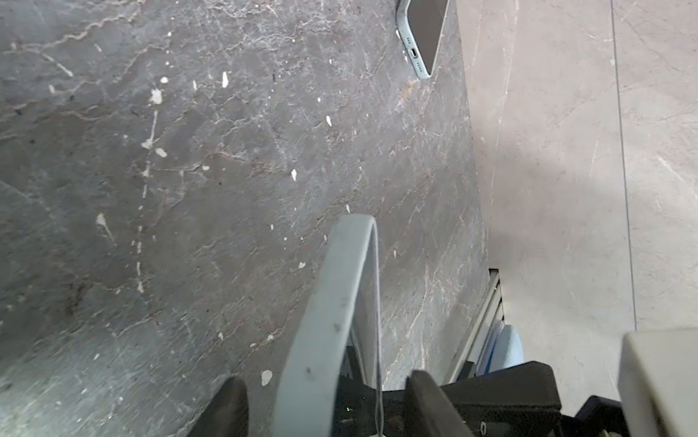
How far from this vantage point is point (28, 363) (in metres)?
0.11

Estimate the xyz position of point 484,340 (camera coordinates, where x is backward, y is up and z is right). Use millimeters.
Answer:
(-537, -149, 179)

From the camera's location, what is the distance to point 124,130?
0.13 metres

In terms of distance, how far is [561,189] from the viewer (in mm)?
582

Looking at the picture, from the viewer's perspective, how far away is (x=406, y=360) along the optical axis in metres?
0.33

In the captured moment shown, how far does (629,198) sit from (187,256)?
596 millimetres

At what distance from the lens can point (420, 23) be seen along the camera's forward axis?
1.198ft

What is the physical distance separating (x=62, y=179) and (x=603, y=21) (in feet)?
2.02

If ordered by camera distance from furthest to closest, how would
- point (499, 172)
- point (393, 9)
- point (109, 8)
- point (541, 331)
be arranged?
point (541, 331), point (499, 172), point (393, 9), point (109, 8)

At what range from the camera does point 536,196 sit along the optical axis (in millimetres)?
601

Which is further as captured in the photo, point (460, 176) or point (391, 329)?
point (460, 176)

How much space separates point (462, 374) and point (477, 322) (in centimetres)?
9.2

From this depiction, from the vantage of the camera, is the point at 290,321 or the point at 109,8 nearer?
the point at 109,8

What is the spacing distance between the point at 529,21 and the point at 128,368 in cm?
61.1

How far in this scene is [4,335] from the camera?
0.340 ft

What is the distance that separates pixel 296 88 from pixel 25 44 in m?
0.13

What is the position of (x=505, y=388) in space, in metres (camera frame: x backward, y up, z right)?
(-0.161, -0.062, 0.061)

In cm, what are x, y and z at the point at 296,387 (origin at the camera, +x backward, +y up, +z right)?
(-6.9, -2.7, -0.9)

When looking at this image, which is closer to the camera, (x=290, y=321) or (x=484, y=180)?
(x=290, y=321)

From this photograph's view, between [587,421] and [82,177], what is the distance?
20.3 cm

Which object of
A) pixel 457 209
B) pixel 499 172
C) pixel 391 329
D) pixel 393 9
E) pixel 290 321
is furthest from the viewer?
pixel 499 172

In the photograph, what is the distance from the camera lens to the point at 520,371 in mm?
164

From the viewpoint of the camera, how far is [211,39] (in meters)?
0.16
